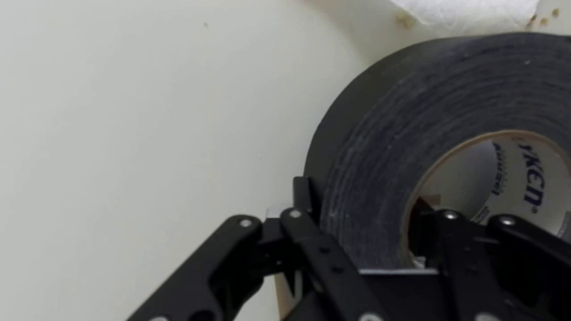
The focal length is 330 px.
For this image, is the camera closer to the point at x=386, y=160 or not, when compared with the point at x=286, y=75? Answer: Yes
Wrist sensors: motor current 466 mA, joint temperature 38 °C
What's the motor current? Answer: 466 mA
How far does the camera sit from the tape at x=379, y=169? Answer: 4.7 inches
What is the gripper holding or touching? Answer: It appears to be gripping the side of a roll of dark tape.
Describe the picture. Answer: A black robotic gripper is at a large roll of dark tape on a pale surface, with something white and crumpled at the top edge.
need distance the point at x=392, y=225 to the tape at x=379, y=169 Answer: 1.0 inches
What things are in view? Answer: A roll of dark tape, a black gripper, a crumpled white item and a pale surface with some brown specks.
